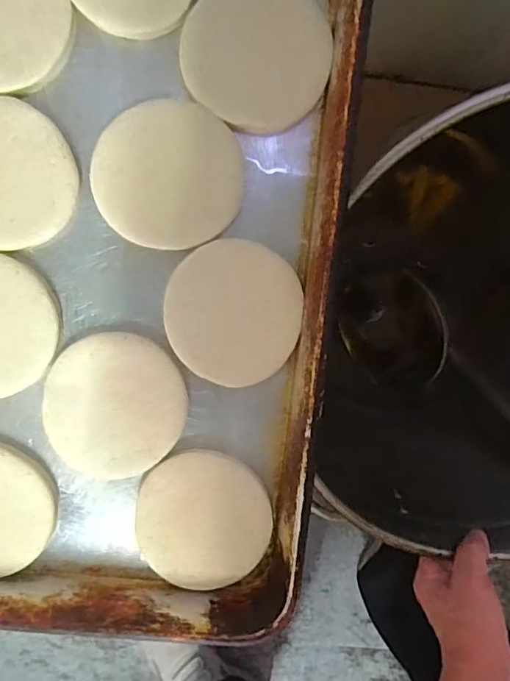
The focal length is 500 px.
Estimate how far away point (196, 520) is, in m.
0.358
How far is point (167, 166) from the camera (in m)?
0.337
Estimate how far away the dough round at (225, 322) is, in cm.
35.5
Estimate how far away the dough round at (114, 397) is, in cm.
35.1
